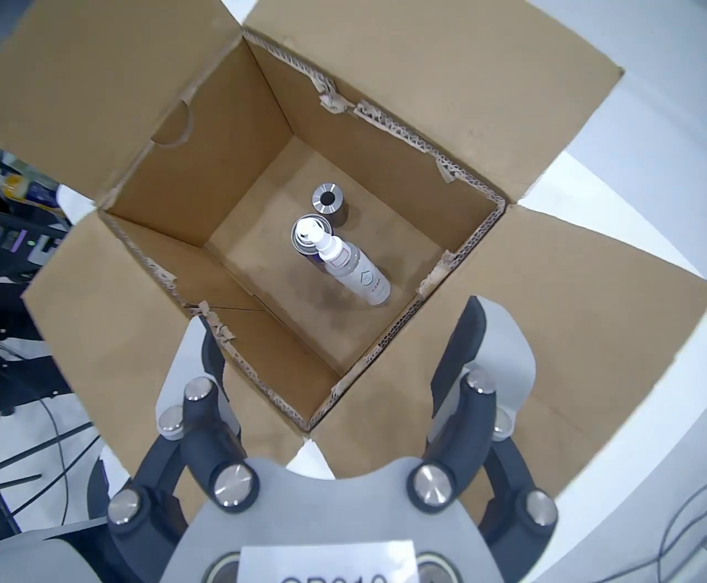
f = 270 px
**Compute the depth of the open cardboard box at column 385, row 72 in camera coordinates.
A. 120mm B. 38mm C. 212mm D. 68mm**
C.

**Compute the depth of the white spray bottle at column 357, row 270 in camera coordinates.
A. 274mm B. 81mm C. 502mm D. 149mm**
A.

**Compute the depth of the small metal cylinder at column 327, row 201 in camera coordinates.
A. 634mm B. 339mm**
B.

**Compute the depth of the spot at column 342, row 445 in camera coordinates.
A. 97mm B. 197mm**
B.

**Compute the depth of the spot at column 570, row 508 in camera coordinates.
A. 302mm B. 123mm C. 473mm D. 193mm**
A.

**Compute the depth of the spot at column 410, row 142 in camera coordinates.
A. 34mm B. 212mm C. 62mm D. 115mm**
B.

